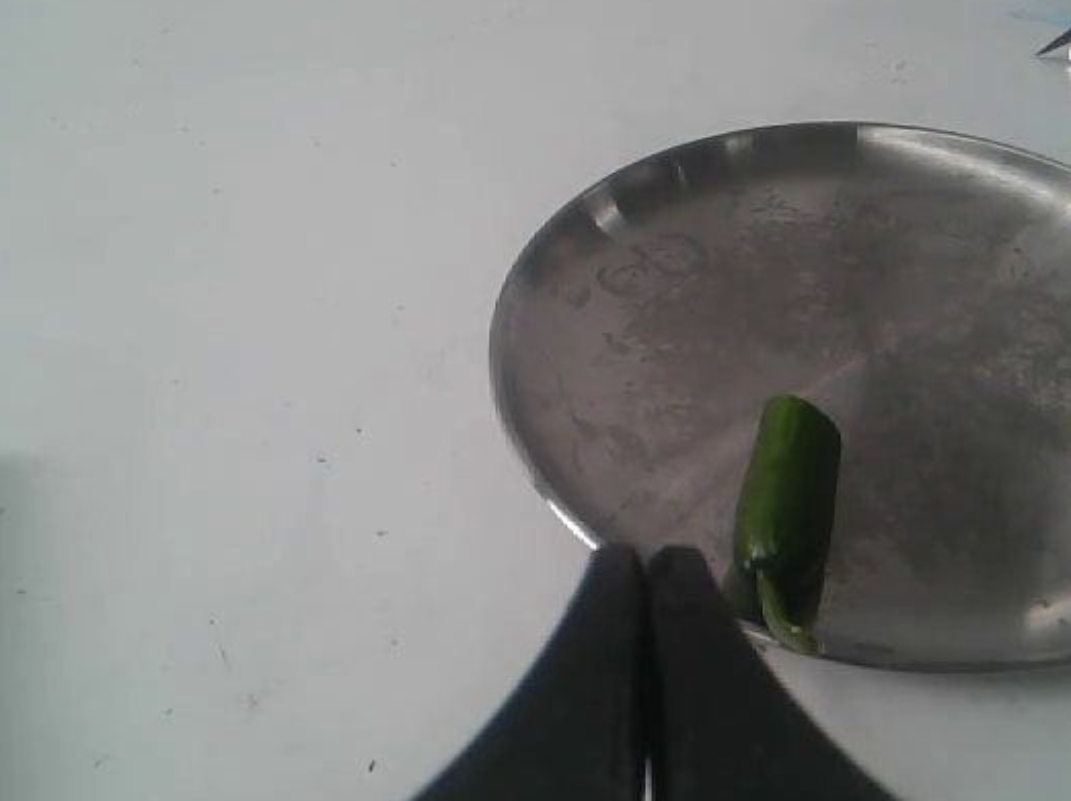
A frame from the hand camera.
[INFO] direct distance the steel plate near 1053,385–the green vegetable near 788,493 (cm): 11
